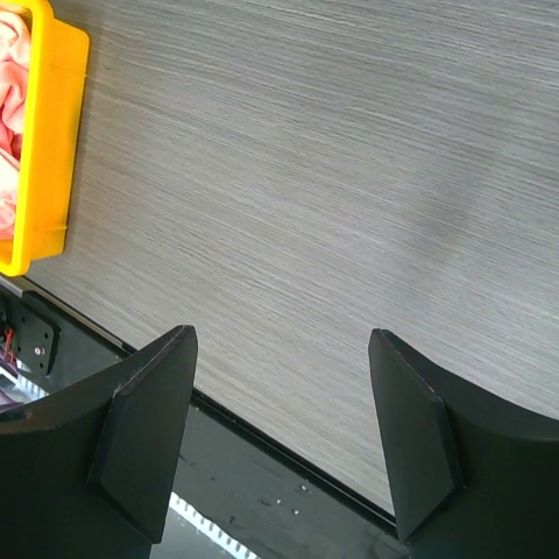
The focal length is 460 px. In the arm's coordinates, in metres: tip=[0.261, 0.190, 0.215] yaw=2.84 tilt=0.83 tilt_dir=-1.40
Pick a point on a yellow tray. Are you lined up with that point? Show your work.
Yellow tray: at (59, 47)
Spot straight below the gripper: (410, 266)
Error right in the picture ≈ -0.293 m
Error up in the picture ≈ 0.177 m
Picture right, in the arm's axes = (cos(yaw), sin(yaw)) = (cos(2.84), sin(2.84)) = (-0.955, 0.297)
Picture up, in the arm's axes = (-sin(yaw), cos(yaw)) = (-0.297, -0.955)
Move = error right * picture right + error up * picture up = -0.293 * (-0.955, 0.297) + 0.177 * (-0.297, -0.955) = (0.227, -0.256) m
Goal = tip + move = (0.261, 0.190) + (0.227, -0.256) = (0.488, -0.066) m
Distance to move = sqrt(0.227^2 + (-0.256)^2) = 0.342 m
Lined up (within 0.02 m)? 0.342 >= 0.02, so no
